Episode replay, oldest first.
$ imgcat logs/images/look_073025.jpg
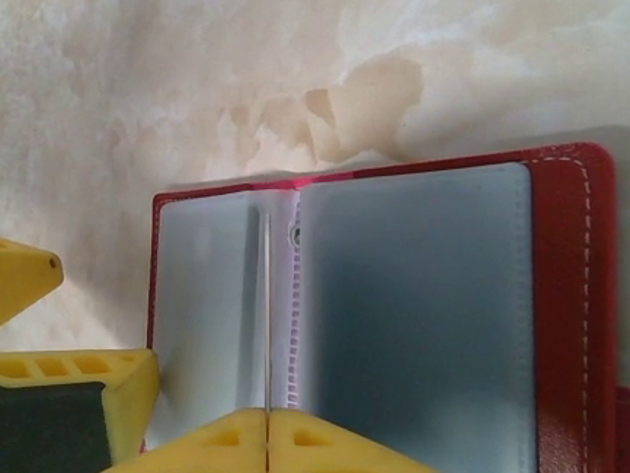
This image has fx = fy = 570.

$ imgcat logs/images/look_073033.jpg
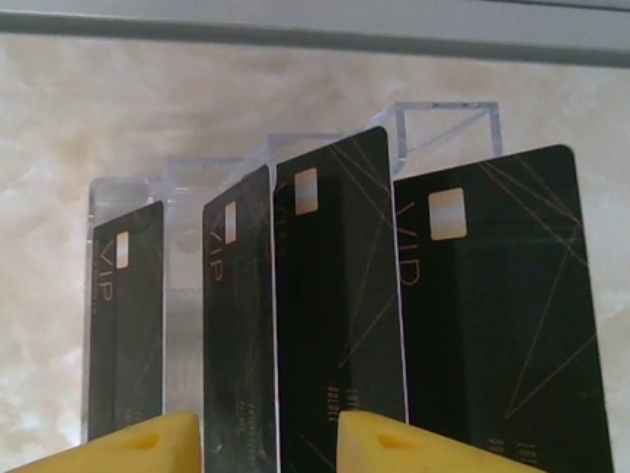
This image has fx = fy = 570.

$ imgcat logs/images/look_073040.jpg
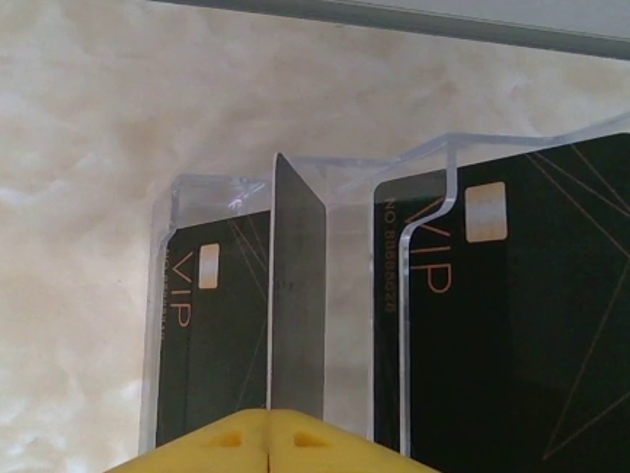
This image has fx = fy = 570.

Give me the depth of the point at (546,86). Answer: 20.4 centimeters
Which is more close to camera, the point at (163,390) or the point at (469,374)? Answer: The point at (469,374)
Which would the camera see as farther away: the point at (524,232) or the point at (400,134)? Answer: The point at (400,134)
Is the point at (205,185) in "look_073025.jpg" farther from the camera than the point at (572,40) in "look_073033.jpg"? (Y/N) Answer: N
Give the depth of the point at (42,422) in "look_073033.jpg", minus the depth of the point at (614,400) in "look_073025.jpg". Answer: 8.5 centimeters
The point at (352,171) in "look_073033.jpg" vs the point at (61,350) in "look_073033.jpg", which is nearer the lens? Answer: The point at (352,171) in "look_073033.jpg"
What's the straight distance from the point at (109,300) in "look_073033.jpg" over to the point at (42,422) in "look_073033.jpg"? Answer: 4.9 centimeters
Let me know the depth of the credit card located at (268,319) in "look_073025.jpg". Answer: 15.2 centimeters
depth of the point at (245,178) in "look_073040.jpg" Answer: 15.5 centimeters
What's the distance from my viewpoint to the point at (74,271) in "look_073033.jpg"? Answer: 19.4 centimeters
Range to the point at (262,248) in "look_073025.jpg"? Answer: 16.0 centimeters
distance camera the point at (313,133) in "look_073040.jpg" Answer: 18.0 centimeters
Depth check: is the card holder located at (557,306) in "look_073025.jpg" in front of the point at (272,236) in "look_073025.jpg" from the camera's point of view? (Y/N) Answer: Y
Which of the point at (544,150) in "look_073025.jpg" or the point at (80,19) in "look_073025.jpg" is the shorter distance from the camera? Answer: The point at (544,150) in "look_073025.jpg"
